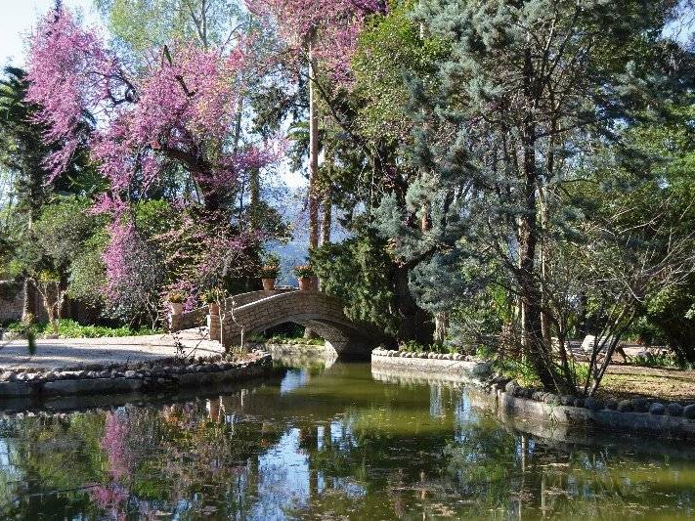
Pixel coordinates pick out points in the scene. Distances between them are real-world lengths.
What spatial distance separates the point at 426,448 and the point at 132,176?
14.3m

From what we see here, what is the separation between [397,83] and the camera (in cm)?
1715

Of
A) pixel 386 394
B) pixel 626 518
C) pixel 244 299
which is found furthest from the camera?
pixel 244 299

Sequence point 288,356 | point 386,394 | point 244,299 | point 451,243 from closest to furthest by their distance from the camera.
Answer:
point 451,243 < point 386,394 < point 244,299 < point 288,356

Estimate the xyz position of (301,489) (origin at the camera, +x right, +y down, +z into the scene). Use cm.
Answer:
(-42, 208, 797)

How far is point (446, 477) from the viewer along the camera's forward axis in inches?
340

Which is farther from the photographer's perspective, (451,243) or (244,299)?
(244,299)

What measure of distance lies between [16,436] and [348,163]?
13.5 meters

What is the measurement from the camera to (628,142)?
12.1 m

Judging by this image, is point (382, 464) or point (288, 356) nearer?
point (382, 464)

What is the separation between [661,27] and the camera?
16.5m

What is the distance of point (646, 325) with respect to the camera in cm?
1718

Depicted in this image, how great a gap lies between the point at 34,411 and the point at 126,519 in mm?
6252

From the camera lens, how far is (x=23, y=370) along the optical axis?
13.7 meters

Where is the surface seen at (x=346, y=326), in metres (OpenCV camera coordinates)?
(-0.02, 1.70, 22.33)

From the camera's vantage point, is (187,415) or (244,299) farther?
(244,299)

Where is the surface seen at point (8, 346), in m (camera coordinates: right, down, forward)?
(-6.77, 1.72, 17.48)

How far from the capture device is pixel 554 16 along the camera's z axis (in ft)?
37.0

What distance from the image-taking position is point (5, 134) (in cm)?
2829

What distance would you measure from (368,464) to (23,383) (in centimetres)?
648

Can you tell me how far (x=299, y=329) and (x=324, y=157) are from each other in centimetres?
563

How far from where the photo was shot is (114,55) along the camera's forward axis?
2213 centimetres

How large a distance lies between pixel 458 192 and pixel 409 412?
12.4 ft
